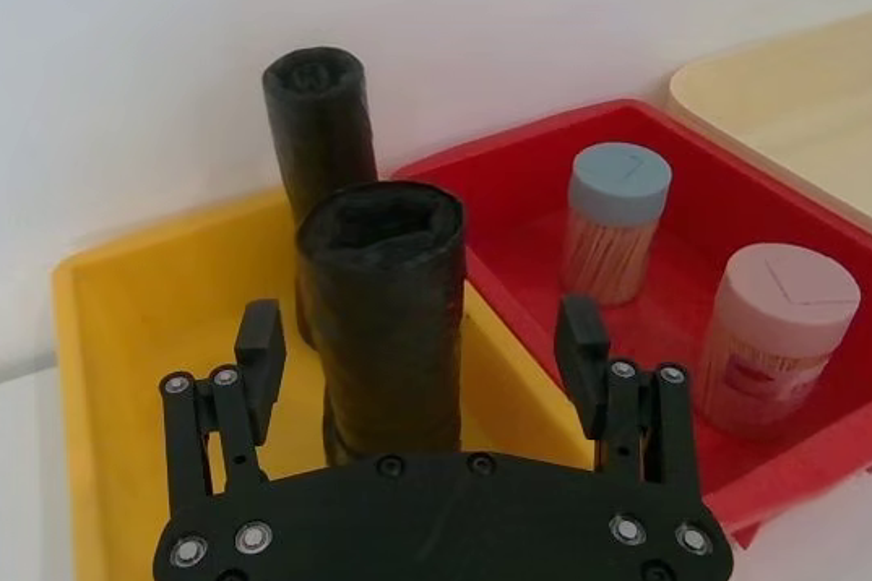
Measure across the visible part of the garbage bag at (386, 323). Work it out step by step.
Physical size: about 4.5 cm
Opposite edges: (309, 323), (458, 323)
Apparent size = 458 - 309 = 149 px
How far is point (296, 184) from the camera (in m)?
0.278
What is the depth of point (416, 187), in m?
0.192
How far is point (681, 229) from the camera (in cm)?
41.2
